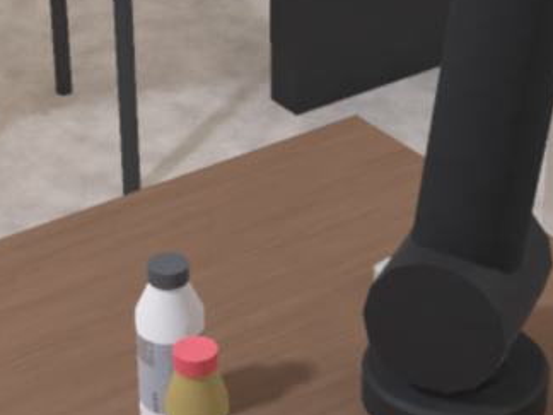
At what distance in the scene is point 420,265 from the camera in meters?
1.36

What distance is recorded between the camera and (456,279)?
1358mm

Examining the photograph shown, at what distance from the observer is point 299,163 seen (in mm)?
1795

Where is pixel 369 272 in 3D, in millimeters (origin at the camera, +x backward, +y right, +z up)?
(-1635, 77, -54)

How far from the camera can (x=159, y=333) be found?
4.614 feet

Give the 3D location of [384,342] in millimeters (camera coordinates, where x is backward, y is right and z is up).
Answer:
(-1409, 77, -96)

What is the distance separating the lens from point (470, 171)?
4.372 ft

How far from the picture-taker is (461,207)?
1349mm

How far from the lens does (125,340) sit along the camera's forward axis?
61.08 inches

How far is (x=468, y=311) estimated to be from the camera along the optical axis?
136.7cm

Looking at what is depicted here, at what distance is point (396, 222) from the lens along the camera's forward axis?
5.590ft
